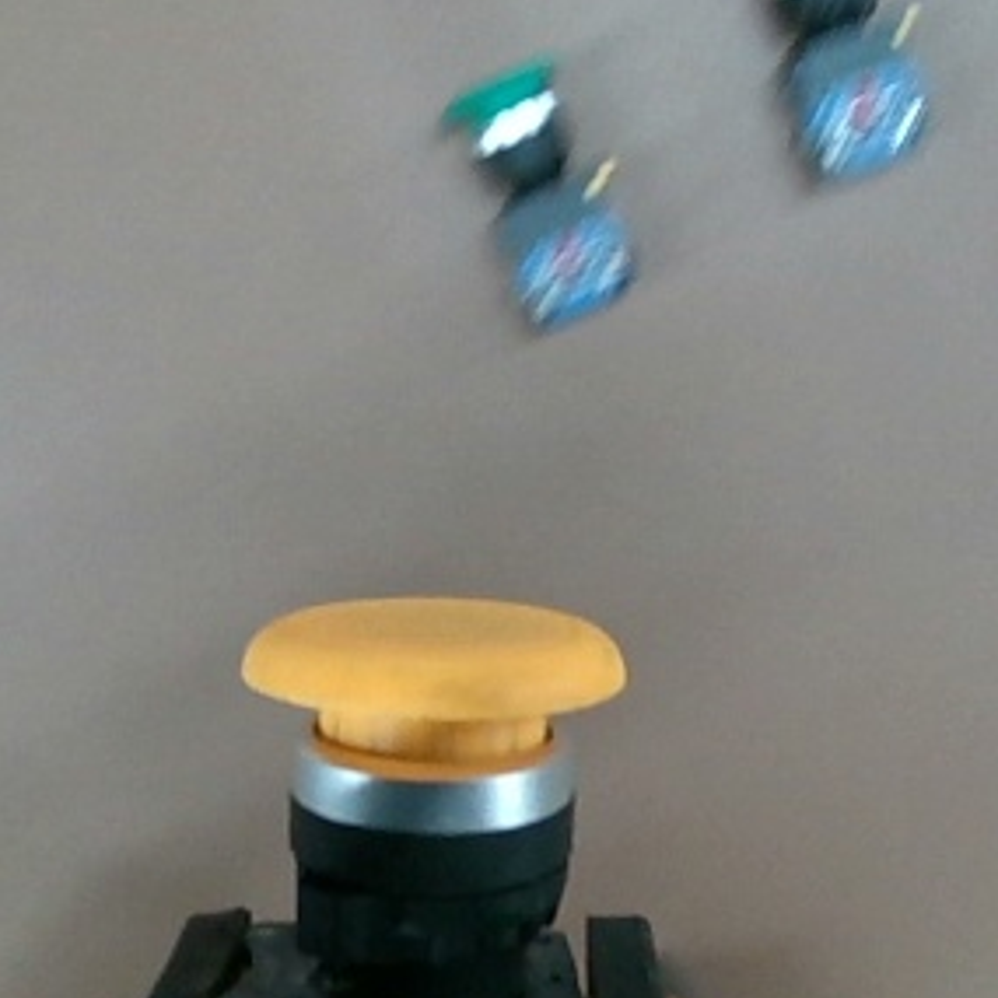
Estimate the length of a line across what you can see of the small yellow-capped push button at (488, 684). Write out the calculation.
True span ≈ 4.3 cm
Edges: (250, 684), (621, 684)
Span in the image = 621 - 250 = 371 px
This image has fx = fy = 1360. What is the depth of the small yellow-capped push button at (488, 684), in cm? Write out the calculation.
Distance from the camera = focal length × true span / span in the image = 1360 × 4.3 / 371 = 15.8 cm
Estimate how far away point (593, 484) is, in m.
0.477
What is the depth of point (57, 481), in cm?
49.5
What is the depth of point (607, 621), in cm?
48.8
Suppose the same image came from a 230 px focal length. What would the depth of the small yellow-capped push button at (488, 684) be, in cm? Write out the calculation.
Distance from the camera = focal length × true span / span in the image = 230 × 4.3 / 371 = 2.7 cm
